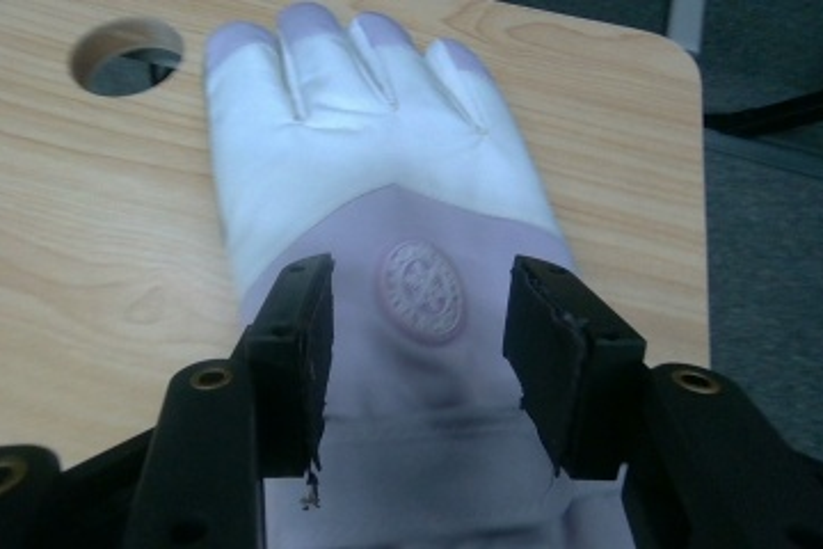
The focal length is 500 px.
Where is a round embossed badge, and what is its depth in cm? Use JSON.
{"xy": [421, 289], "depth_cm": 13.3}
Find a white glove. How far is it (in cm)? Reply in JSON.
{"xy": [373, 168], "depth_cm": 14.7}
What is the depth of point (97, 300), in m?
0.168
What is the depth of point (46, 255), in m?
0.175
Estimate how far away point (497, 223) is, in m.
0.151
